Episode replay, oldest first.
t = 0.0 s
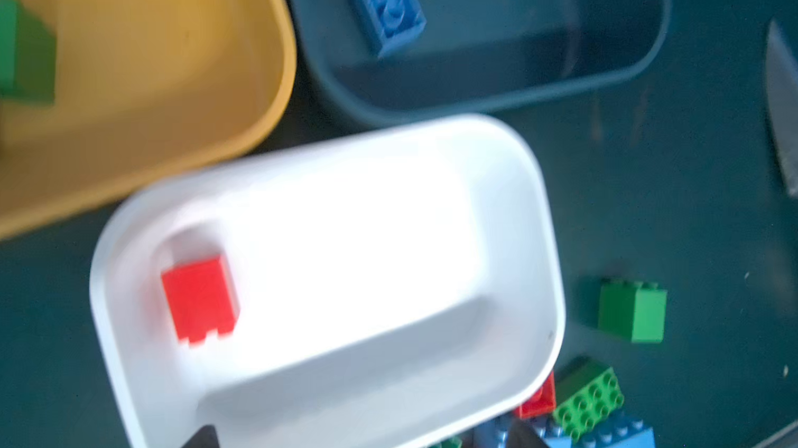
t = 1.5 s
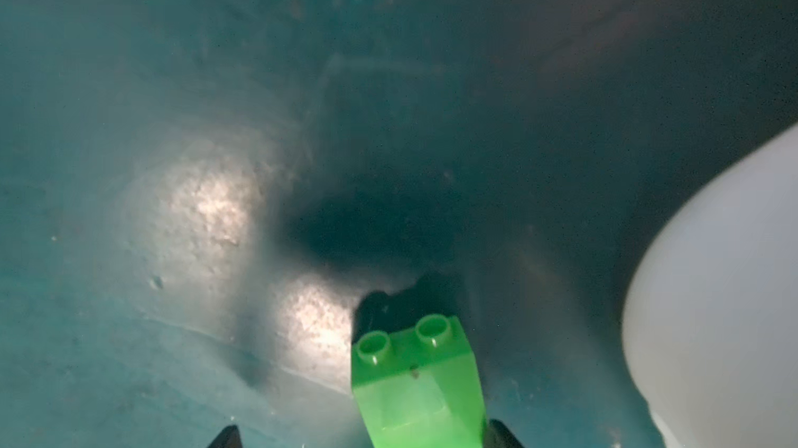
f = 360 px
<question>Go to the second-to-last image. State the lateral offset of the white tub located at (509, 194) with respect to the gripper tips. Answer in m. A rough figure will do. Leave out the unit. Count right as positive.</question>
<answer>0.09</answer>
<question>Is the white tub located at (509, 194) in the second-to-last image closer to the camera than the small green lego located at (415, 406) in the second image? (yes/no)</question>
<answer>No</answer>
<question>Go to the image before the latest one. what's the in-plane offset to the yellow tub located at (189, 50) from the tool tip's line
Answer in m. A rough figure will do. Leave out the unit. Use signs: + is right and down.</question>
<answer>[-0.10, -0.08]</answer>
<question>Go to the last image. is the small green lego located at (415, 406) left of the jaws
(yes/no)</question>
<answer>No</answer>
